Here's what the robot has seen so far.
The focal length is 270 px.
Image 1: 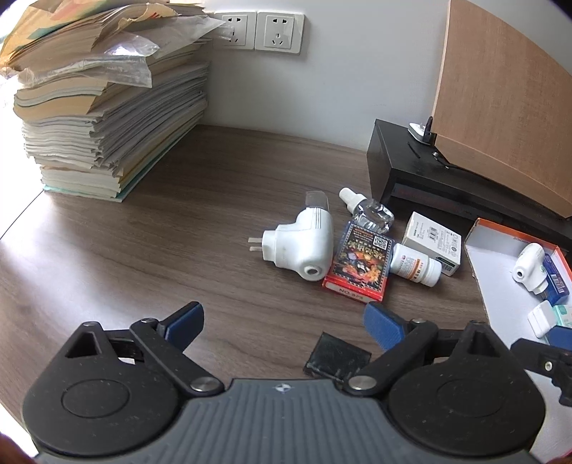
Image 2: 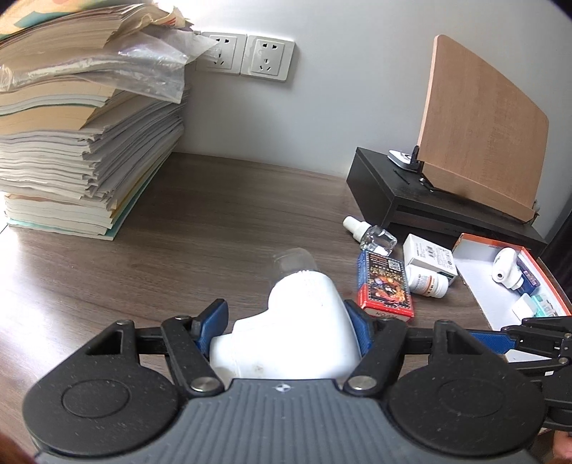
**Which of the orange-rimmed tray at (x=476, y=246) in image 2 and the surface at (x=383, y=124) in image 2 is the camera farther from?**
the surface at (x=383, y=124) in image 2

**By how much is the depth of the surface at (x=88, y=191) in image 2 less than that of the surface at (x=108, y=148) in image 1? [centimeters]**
5 cm

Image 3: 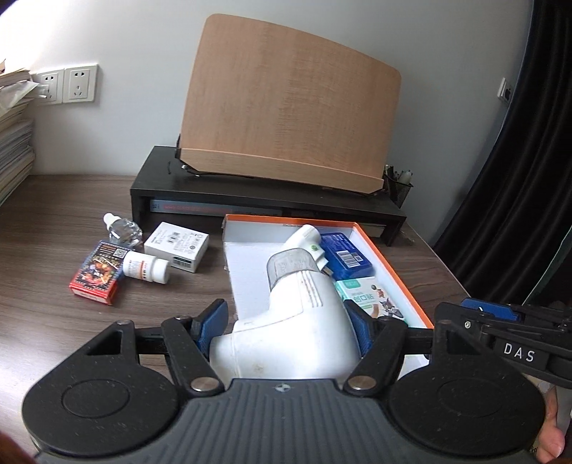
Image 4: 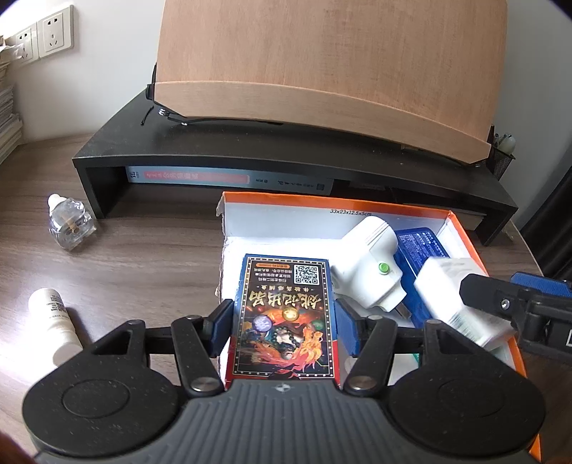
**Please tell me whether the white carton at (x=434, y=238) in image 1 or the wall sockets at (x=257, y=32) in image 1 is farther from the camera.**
the wall sockets

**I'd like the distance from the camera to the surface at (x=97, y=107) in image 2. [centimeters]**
17 cm

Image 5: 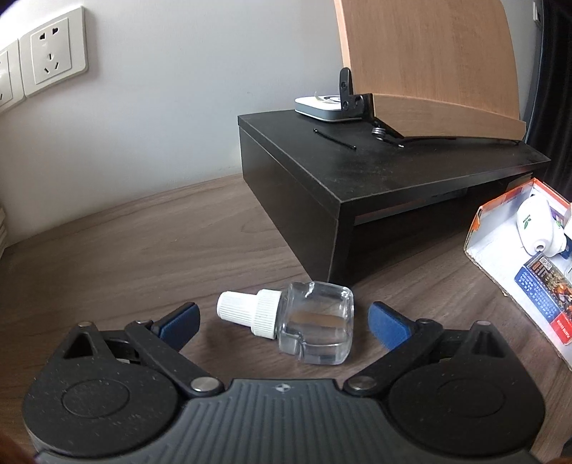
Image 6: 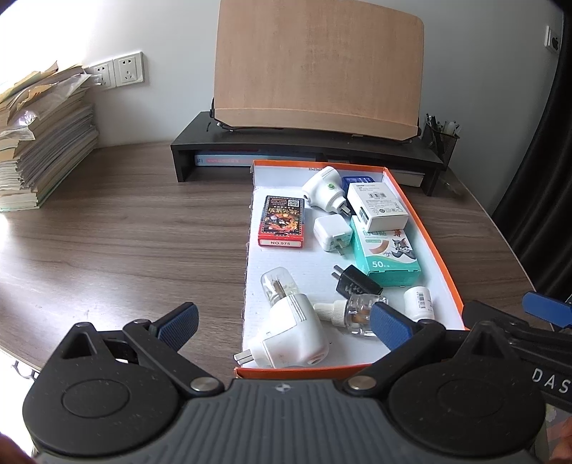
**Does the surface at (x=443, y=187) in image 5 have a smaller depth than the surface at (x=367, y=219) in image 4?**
yep

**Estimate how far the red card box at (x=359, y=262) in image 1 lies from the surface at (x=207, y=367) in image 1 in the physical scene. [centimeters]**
17 cm

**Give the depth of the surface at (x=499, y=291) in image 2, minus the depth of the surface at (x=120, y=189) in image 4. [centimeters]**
8 cm

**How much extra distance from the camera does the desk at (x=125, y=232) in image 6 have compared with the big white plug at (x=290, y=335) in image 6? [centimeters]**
15 cm

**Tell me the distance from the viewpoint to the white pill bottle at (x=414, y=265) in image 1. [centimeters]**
25 cm

